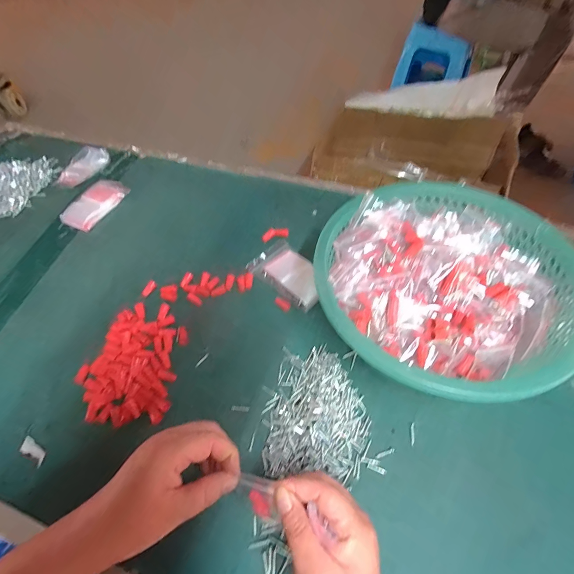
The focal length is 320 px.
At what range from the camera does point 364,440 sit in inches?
13.34

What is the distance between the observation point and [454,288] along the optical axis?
0.332 metres

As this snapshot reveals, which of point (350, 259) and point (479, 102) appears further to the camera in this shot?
point (479, 102)

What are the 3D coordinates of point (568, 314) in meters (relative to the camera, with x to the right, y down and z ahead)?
(0.282, 0.028, 0.323)

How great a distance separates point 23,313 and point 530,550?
654mm

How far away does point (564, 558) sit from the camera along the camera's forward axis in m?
0.277

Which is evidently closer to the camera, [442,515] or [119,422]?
[442,515]

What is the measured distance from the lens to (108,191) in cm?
58.9

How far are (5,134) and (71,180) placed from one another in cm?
31.3

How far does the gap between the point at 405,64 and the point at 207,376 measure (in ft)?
6.379

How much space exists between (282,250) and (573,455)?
40.8cm

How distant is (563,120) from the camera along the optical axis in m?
1.973

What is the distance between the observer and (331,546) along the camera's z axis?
222mm

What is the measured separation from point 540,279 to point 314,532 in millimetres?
352

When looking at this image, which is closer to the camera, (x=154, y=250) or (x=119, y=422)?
(x=119, y=422)

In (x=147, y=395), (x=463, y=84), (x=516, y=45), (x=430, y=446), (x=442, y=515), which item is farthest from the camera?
(x=516, y=45)

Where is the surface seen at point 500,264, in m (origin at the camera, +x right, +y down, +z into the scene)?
(0.247, -0.026, 0.372)

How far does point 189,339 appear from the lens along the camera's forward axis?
42.1cm

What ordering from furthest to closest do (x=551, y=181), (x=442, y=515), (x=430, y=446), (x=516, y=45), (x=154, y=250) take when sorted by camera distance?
(x=551, y=181), (x=516, y=45), (x=154, y=250), (x=430, y=446), (x=442, y=515)

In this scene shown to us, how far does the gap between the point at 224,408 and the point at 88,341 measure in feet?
0.685

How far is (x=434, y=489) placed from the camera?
31.0 cm

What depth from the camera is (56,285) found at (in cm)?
49.4

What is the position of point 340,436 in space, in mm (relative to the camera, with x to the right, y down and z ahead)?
(56, 156, 337)
